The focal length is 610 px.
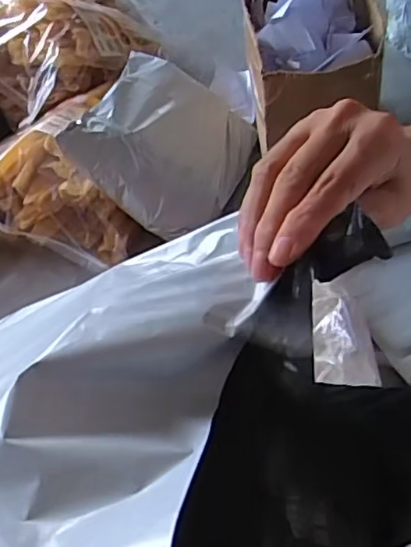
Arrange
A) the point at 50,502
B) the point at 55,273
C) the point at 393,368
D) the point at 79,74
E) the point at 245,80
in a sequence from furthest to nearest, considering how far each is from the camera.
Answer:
the point at 245,80 → the point at 79,74 → the point at 55,273 → the point at 393,368 → the point at 50,502

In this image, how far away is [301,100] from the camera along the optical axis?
924 mm

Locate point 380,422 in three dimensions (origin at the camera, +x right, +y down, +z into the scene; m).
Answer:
(0.139, 0.116, 0.495)

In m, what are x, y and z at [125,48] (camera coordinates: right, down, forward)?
(-0.172, -0.482, 1.278)

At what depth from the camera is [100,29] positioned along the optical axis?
1231mm

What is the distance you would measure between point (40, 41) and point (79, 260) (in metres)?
0.458

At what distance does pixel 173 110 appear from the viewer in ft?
3.592

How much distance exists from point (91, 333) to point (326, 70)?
0.741 m

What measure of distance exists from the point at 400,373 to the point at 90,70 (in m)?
0.821

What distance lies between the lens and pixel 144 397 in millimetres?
290

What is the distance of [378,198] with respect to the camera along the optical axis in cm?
29.9

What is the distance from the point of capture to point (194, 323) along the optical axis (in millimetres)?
283

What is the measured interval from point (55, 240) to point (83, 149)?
0.173 metres

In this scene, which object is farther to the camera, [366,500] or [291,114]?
[291,114]

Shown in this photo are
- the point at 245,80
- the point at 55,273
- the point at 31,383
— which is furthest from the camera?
the point at 245,80

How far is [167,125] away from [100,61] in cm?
28.2

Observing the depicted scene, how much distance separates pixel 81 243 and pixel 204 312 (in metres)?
0.815

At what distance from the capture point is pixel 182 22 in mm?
1585

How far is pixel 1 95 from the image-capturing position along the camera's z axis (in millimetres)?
1212

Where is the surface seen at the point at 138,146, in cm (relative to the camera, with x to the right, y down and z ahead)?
(-11.0, -20.8, 99.6)

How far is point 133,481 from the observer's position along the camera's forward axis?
0.823 ft

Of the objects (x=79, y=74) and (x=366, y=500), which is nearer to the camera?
(x=366, y=500)

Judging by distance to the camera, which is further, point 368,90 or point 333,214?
point 368,90
